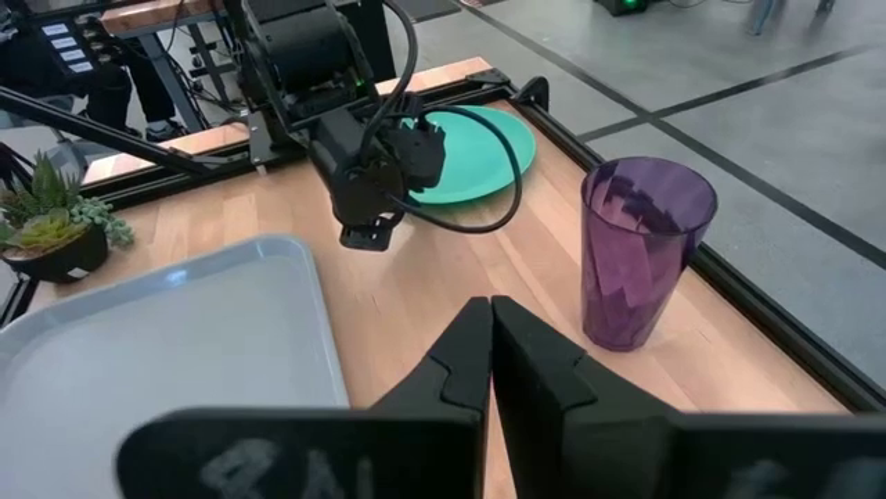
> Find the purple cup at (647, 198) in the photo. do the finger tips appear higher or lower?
lower
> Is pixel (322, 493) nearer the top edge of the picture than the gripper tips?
no
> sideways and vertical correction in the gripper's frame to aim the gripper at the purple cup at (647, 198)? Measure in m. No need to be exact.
0.16 m to the right and 0.03 m down
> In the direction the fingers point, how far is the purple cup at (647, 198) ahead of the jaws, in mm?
~262 mm
